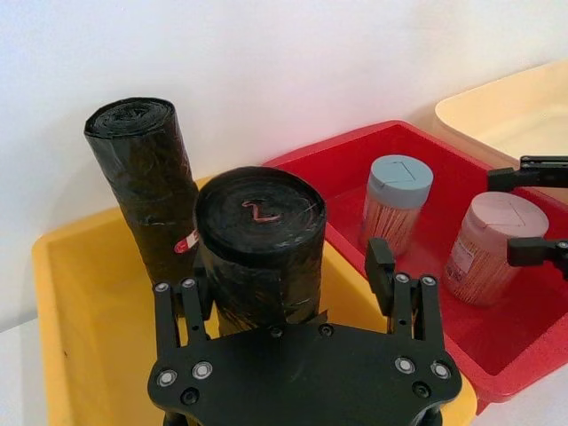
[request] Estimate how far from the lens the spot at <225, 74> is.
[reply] roughly 26.1 centimetres
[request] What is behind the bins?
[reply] A plain white wall.
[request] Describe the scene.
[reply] A black gripper reaches over a yellow bin holding two rolls of black plastic bags. Beside it, a red bin holds two containers of toothpicks, one with a blue-grey lid and one with a pink lid. Part of a cream bin shows on the right, and the background is a white wall.
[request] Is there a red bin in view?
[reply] Yes, there is a red bin in view.
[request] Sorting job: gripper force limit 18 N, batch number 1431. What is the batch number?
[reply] The batch number is 1431.
